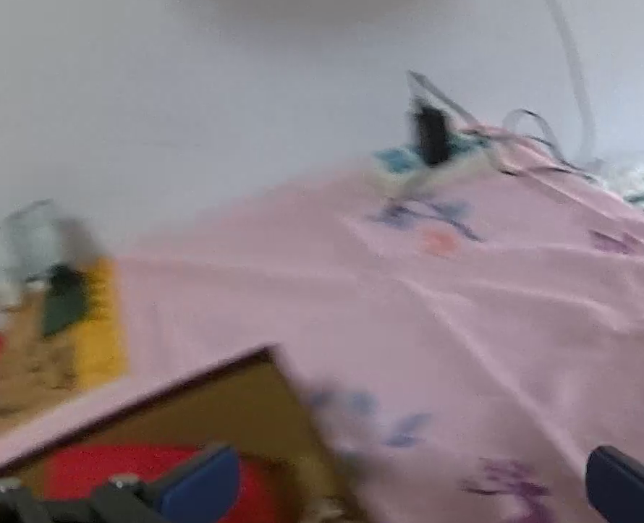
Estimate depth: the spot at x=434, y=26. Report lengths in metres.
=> About 0.690 m from the camera.
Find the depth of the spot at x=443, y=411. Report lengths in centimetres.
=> About 37.9 cm from the camera.
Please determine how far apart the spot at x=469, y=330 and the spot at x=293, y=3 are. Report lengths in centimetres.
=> It comes to 44.9 cm.
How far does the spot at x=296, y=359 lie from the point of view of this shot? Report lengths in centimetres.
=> The depth is 46.1 cm.
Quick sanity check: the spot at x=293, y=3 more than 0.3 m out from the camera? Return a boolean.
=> true
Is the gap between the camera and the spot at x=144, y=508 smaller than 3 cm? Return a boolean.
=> false
